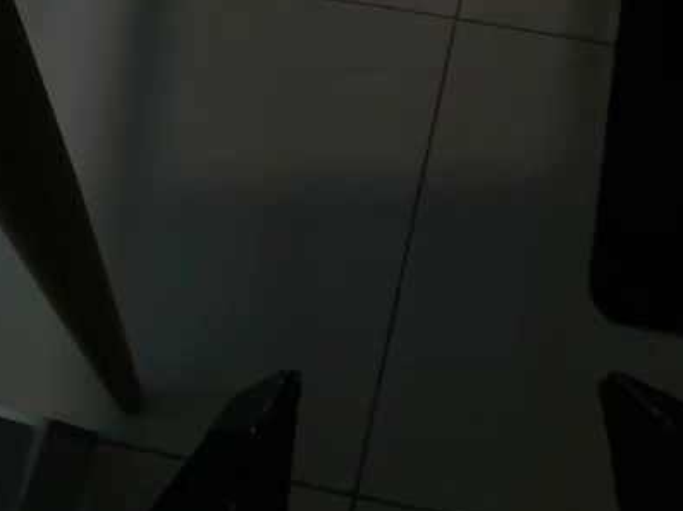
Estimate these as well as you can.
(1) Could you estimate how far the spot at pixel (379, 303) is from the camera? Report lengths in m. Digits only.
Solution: 0.753
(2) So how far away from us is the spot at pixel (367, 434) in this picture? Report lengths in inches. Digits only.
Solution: 27.6
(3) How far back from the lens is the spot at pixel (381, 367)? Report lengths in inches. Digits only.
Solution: 28.6
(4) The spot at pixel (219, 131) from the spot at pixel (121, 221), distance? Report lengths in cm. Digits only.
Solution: 15.5
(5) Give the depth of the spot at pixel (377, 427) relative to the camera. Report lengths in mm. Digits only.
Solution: 701
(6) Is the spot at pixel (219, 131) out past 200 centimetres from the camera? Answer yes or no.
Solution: no
